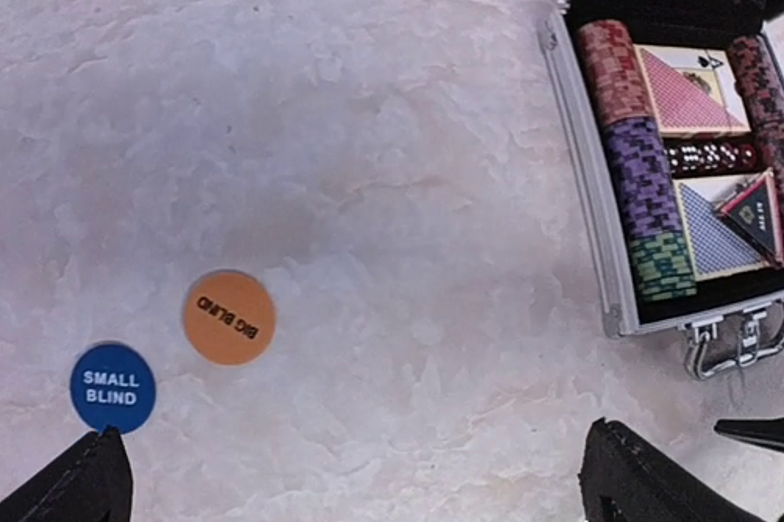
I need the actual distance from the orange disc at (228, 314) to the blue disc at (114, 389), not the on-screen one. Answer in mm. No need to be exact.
75 mm
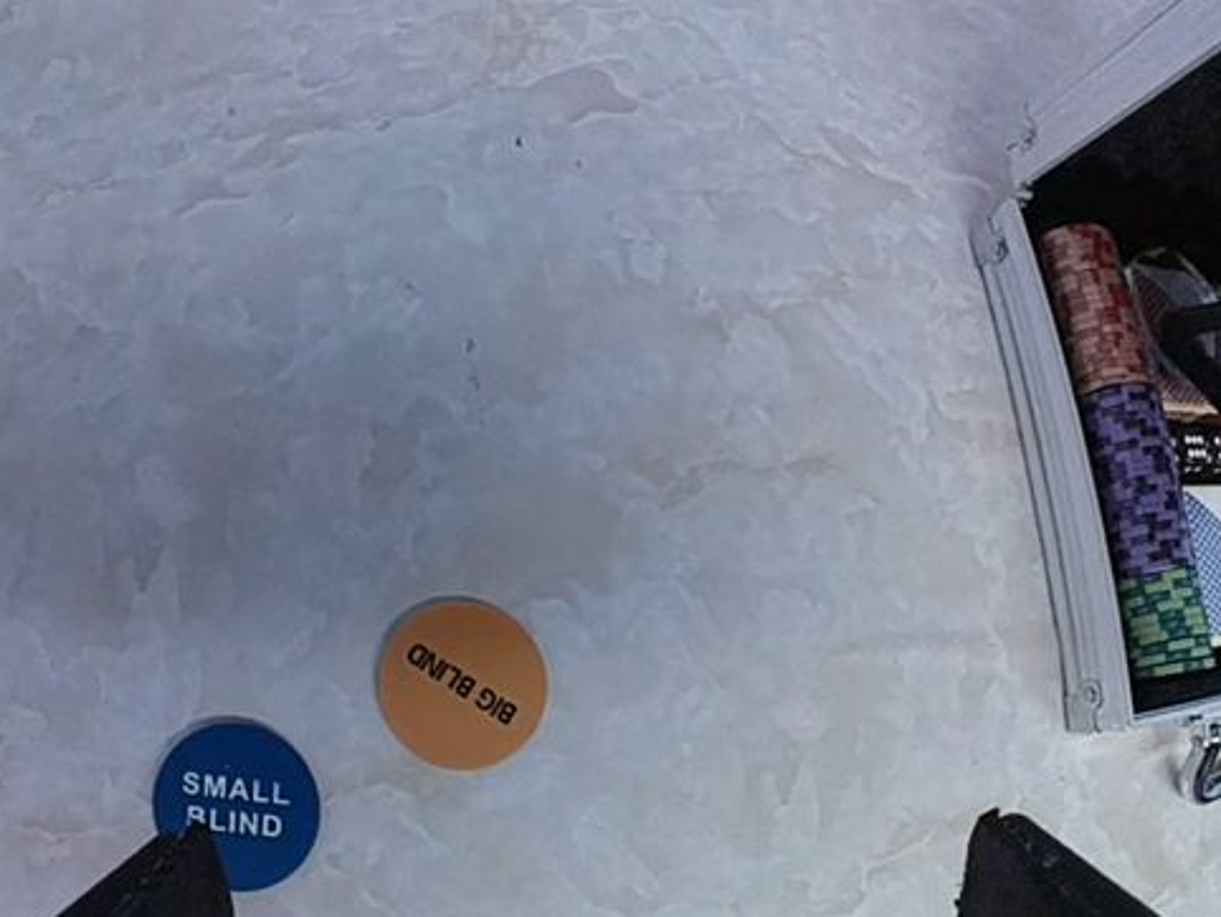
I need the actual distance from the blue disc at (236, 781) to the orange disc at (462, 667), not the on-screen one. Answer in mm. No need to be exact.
73 mm
